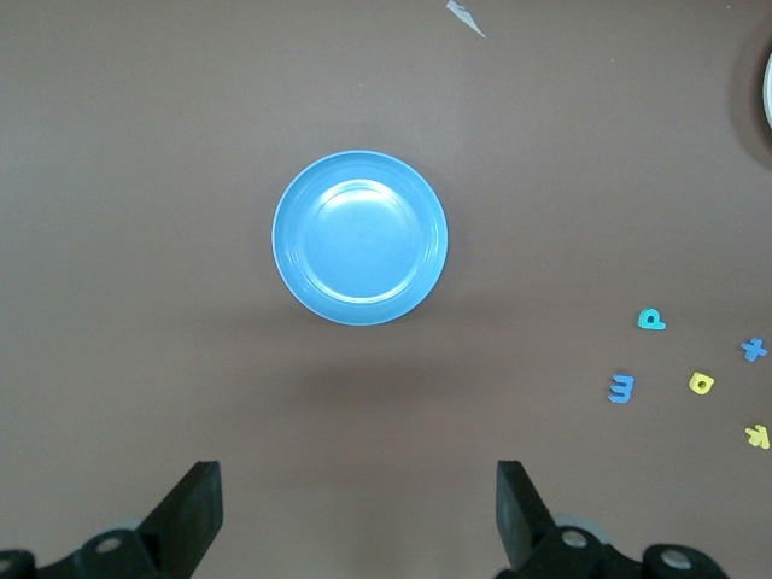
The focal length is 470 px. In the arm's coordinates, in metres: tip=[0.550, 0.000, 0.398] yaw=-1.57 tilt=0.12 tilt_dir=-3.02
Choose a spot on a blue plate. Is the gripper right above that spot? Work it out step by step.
Blue plate: pixel (360, 228)
Going straight down, the gripper lands at: (376, 279)
Offset right in the picture: about -0.018 m
Offset up in the picture: about 0.059 m
Picture right, in the arm's axes = (cos(yaw), sin(yaw)) = (cos(-1.57), sin(-1.57)) = (0.001, -1.000)
Picture up, in the arm's axes = (-sin(yaw), cos(yaw)) = (1.000, 0.001)
Move = offset right * picture right + offset up * picture up = -0.018 * (0.001, -1.000) + 0.059 * (1.000, 0.001) = (0.059, 0.018) m
New position = tip + move = (0.550, 0.000) + (0.059, 0.018) = (0.609, 0.018) m
Length of the move = sqrt(0.059^2 + 0.018^2) = 0.062 m
Lined up (within 0.02 m)? 0.062 >= 0.02, so no
